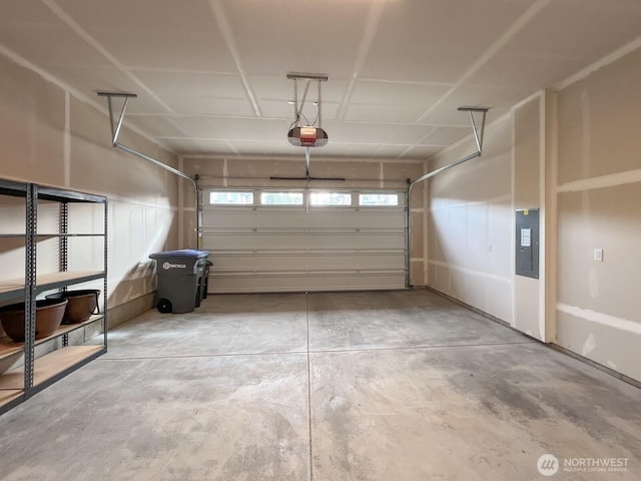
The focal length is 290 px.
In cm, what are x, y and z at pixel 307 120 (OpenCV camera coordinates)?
(-17, -163, 398)

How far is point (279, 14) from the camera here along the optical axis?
201cm

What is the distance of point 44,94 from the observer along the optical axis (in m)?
2.78

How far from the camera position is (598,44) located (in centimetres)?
231

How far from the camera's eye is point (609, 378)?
2463 millimetres

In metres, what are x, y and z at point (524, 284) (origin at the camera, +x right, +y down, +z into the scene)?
(2.40, 0.51, 3.44)

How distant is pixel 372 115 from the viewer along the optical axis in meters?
3.83

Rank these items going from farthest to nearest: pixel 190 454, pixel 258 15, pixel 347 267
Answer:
1. pixel 347 267
2. pixel 258 15
3. pixel 190 454

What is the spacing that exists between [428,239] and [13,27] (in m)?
6.37

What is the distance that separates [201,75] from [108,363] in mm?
2892

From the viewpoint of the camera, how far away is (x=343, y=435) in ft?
5.85

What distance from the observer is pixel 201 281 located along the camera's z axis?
4996 mm

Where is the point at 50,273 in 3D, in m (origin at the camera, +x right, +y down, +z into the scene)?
(-2.67, 0.32, 2.90)

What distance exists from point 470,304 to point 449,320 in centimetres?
80

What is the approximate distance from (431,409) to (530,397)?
816 millimetres

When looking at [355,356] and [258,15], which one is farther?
[355,356]

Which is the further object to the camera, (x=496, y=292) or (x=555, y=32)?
(x=496, y=292)

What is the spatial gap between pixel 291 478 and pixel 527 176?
3685 millimetres

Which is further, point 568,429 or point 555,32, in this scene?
point 555,32

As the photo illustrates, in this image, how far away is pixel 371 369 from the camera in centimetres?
265

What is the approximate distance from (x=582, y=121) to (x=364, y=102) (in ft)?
6.96

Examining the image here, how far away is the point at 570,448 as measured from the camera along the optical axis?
5.48 ft

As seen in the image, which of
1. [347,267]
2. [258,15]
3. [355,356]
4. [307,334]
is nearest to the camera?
[258,15]
